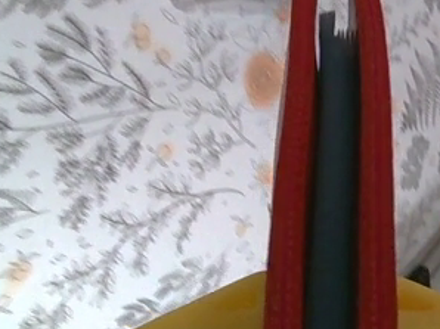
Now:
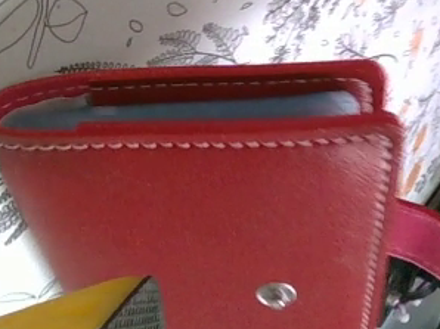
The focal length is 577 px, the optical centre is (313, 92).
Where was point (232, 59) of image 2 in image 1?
[30, 210]
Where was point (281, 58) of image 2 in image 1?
[84, 204]
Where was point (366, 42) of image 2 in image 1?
[188, 183]
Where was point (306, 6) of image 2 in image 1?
[98, 167]
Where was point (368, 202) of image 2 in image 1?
moved
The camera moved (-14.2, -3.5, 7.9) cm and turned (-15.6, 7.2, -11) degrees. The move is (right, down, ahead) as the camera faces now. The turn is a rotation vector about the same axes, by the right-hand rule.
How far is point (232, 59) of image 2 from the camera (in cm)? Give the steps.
In image 1: (30, 210)
Lens distortion: small
With the camera's turn undone = (30, 210) rotated by (15.6, -7.2, 11) degrees = (-68, -12)
Parallax in x = -68 - 232 = -300 px
Pixels from centre = -68 - 313 = -381 px
Depth = (focal length * move right - pixels from centre * move ahead) / parallax = (577 * (-14.2) - (-381) * 7.9) / (-300) = (-8193.4 - (-3009.9)) / (-300) = -5183.5 / (-300) = 17.3 cm
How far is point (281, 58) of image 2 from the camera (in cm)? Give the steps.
In image 1: (84, 204)
Lens distortion: small
With the camera's turn undone = (84, 204) rotated by (15.6, -7.2, 11) degrees = (-6, -7)
Parallax in x = -6 - 281 = -287 px
Pixels from centre = -6 - 313 = -319 px
Depth = (focal length * move right - pixels from centre * move ahead) / parallax = (577 * (-14.2) - (-319) * 7.9) / (-287) = (-8193.4 - (-2520.1)) / (-287) = -5673.3 / (-287) = 19.8 cm
